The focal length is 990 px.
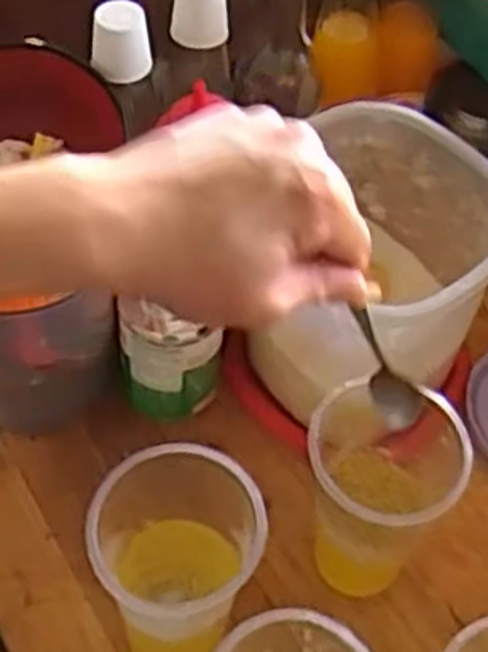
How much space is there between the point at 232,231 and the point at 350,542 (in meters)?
0.31

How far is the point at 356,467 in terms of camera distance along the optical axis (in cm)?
65.9

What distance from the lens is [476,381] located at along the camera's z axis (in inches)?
30.61

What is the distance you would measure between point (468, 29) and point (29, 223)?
1.598 ft

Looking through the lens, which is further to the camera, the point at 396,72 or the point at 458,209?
the point at 396,72

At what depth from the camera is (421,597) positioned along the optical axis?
68.9cm

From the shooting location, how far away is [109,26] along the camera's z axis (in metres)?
0.60

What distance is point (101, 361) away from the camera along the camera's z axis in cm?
73.3

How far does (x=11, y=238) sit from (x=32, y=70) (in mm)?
281

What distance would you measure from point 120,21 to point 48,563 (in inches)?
13.97

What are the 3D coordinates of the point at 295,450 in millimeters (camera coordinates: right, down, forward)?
(38, 85, 737)

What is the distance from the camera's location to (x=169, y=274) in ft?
1.25

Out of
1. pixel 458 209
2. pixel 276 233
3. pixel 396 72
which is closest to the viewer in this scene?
pixel 276 233

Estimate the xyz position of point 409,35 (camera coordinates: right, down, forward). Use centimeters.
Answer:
(13.1, -23.0, 76.0)

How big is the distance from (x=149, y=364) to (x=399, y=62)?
309 mm

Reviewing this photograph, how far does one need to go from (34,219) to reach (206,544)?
0.31 metres

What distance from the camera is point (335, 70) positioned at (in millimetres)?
752

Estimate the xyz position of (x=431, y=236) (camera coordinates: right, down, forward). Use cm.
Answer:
(14.1, -6.8, 74.5)

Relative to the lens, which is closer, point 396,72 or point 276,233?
point 276,233

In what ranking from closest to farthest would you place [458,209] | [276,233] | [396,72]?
1. [276,233]
2. [458,209]
3. [396,72]

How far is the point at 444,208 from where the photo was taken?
707 mm

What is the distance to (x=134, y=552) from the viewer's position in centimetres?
61.0
